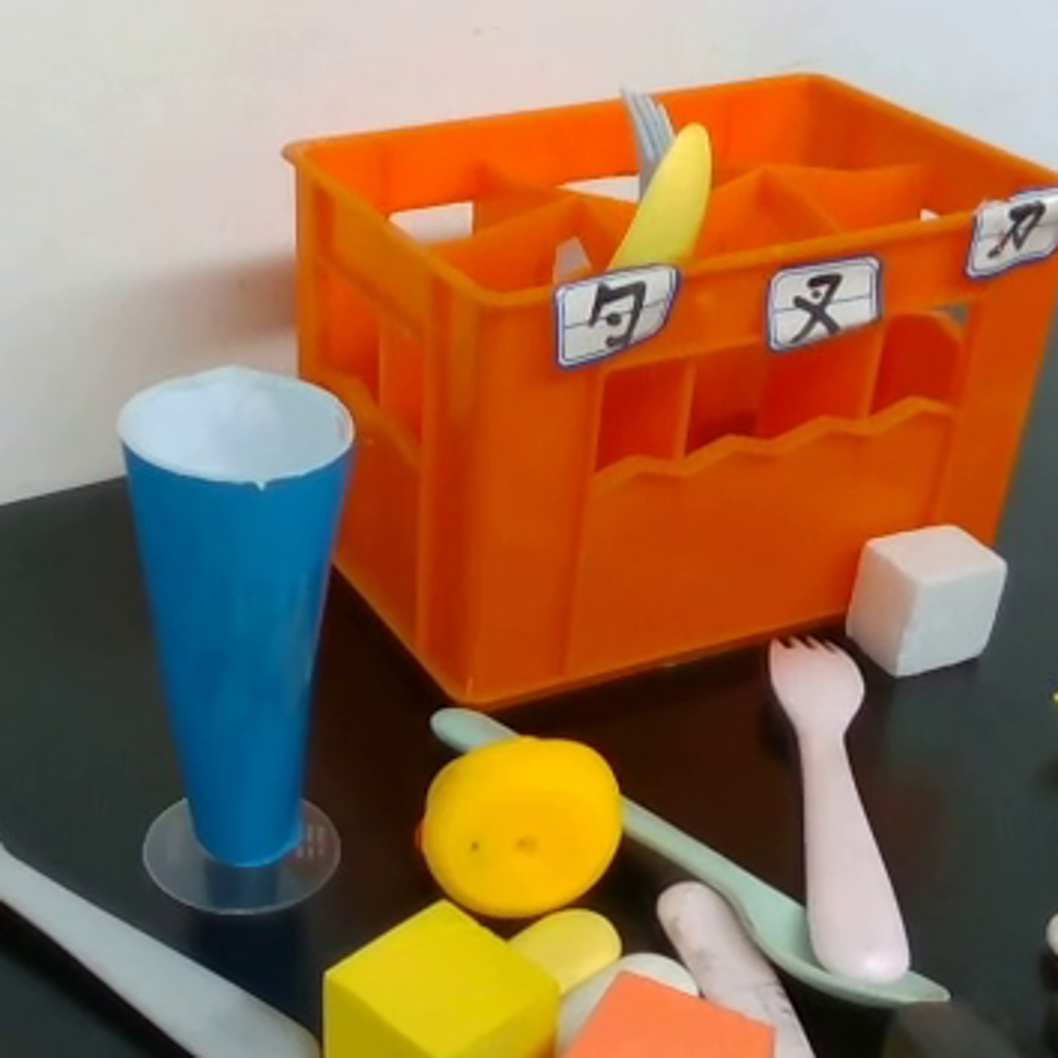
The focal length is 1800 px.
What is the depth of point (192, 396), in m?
0.432
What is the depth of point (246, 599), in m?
0.418
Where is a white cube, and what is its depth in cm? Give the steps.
Location: (927, 593)
Edges: (909, 672), (943, 527)
Span in the image = sqrt((943 - 909)**2 + (672 - 527)**2) = 149 px
True span ~ 4.7 cm
Depth = focal length * true span / span in the image = 1800 * 4.7 / 149 = 56.8 cm
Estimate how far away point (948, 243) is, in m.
0.507
